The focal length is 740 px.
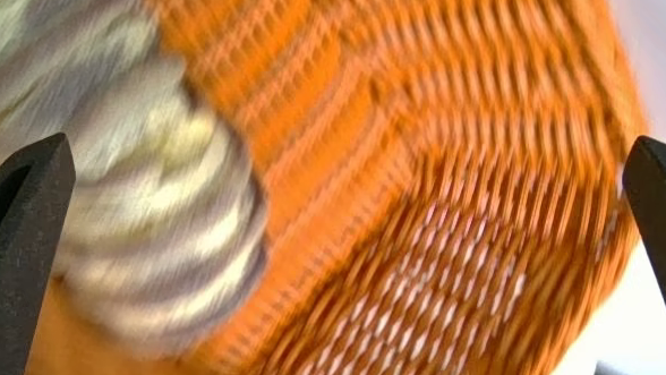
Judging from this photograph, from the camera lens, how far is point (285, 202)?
0.261m

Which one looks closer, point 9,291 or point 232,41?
point 9,291

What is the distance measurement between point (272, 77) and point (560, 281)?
0.391 ft

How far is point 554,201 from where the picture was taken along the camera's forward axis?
0.263 m

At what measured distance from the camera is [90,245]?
19.9cm

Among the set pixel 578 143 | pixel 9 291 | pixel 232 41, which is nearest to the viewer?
pixel 9 291

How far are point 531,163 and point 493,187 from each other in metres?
0.017

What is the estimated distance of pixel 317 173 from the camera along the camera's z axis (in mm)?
266

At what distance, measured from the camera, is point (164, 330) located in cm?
22.0

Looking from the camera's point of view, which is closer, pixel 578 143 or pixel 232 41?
pixel 232 41

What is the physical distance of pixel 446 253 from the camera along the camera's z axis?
27.3cm

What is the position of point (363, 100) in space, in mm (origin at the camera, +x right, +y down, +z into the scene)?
(10, -32, 272)

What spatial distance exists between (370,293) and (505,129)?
0.077m

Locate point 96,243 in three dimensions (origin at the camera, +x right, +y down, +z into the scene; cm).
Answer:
(-6.6, 1.5, 19.9)

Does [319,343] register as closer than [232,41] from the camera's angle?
No

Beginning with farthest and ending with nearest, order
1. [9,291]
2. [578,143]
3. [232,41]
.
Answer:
[578,143] > [232,41] > [9,291]

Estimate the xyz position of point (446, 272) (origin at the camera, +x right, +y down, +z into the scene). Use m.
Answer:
(0.040, 0.031, 0.270)

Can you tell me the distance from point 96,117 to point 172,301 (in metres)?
0.061

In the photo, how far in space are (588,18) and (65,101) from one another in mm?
151

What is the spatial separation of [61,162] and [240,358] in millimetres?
168

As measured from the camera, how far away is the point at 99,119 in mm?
188

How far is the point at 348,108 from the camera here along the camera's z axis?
0.880 ft

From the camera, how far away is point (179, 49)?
0.721 feet
